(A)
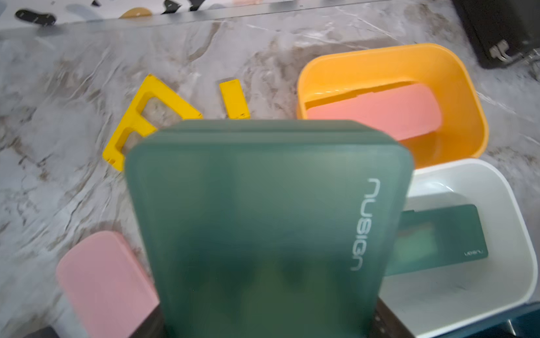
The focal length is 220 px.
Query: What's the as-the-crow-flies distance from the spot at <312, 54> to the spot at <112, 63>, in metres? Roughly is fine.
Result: Estimated: 0.31m.
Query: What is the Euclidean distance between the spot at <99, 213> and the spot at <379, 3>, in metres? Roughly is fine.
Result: Somewhere around 0.55m.
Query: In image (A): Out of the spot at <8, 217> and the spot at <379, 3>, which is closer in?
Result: The spot at <8, 217> is in front.
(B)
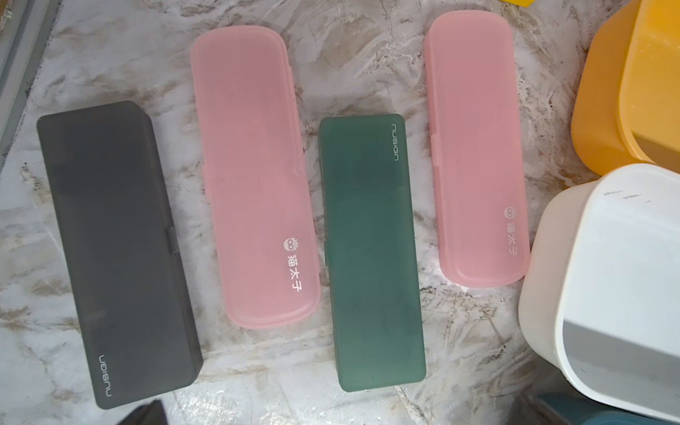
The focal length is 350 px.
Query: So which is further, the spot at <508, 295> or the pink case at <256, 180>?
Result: I'd go with the spot at <508, 295>.
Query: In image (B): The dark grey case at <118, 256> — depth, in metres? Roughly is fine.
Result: Estimated at 0.25m.
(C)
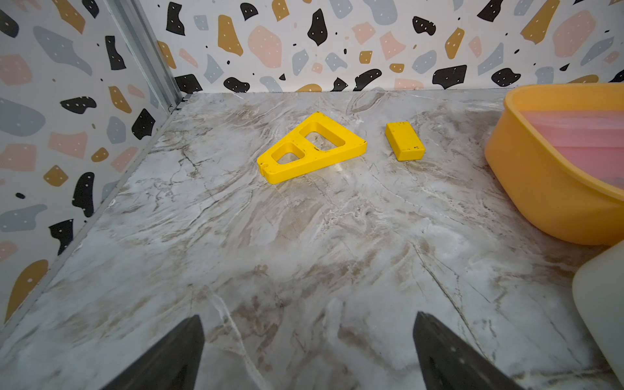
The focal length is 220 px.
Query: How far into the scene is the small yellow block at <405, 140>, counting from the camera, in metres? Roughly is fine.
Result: I'd estimate 0.27m.
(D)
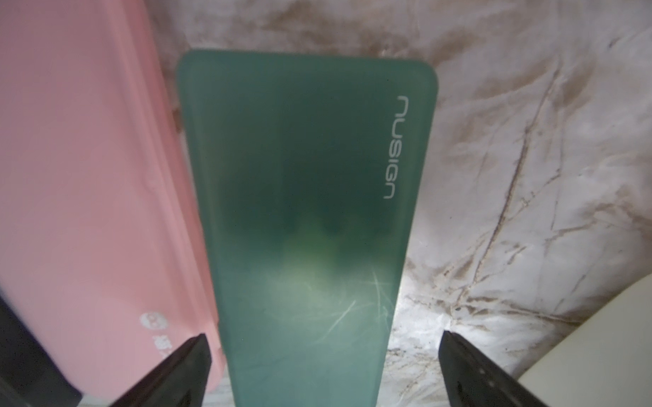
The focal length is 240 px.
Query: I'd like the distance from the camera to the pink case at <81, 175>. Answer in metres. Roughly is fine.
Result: Approximately 0.07m.
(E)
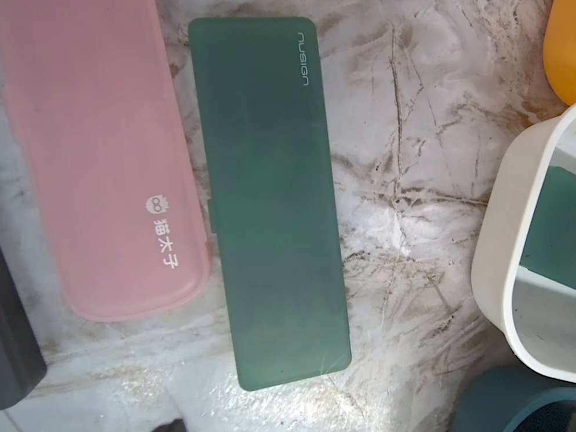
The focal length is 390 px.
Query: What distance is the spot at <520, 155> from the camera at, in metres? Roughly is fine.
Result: About 0.22m.
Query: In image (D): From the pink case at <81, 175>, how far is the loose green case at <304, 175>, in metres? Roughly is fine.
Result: Approximately 0.07m.
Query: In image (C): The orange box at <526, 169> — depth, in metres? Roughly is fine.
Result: Its depth is about 0.19m.
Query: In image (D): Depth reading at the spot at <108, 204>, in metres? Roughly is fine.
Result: Maybe 0.08m.
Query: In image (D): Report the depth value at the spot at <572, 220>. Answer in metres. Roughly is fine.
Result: The camera is 0.11m from the spot at <572, 220>.
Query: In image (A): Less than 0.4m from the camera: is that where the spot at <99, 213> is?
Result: yes
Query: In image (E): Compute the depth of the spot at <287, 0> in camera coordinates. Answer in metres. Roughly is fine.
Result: That's 0.24m.
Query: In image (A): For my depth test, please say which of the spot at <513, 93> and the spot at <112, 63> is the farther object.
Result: The spot at <513, 93> is further away.
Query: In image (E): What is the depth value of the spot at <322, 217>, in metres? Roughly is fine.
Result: Somewhere near 0.23m.
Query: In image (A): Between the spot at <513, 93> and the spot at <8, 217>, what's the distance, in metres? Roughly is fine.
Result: The distance is about 0.78m.
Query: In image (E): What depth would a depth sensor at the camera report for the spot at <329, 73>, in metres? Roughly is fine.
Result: It's 0.25m away.
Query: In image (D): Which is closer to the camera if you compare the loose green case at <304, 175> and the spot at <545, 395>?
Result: The loose green case at <304, 175> is nearer.
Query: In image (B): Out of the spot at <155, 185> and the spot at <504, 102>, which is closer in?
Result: The spot at <155, 185>.
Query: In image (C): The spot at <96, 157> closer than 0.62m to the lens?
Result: yes
